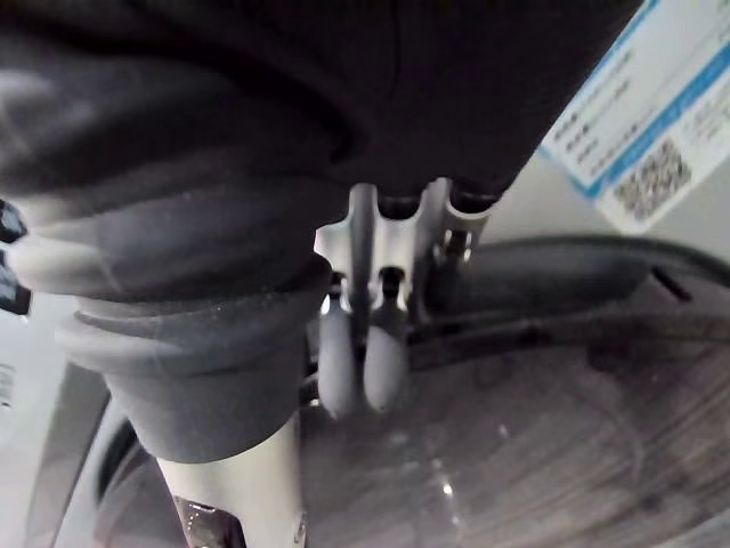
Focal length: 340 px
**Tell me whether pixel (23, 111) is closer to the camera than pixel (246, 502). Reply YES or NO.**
YES

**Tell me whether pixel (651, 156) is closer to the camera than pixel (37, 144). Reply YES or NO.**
NO

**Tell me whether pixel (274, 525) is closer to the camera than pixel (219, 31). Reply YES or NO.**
NO

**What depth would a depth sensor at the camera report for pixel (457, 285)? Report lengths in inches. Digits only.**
5.9

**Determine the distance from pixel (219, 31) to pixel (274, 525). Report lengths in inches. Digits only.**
4.5

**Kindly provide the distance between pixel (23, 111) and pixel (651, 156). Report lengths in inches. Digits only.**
7.2

